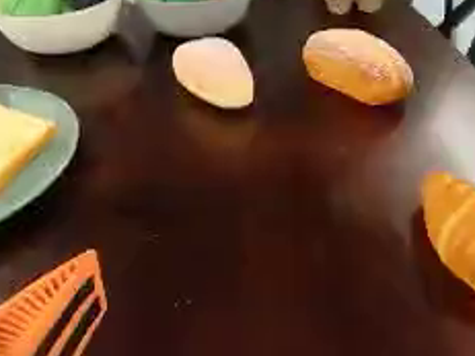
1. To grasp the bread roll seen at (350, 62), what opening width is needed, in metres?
0.066 m wide.
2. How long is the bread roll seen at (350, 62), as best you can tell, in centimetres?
Looks like 12.7 cm.
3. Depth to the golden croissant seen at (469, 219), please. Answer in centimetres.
Maybe 34.9 cm.
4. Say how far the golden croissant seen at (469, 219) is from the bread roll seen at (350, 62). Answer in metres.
About 0.234 m apart.
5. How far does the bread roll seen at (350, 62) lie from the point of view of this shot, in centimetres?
It's roughly 51.9 cm from the lens.
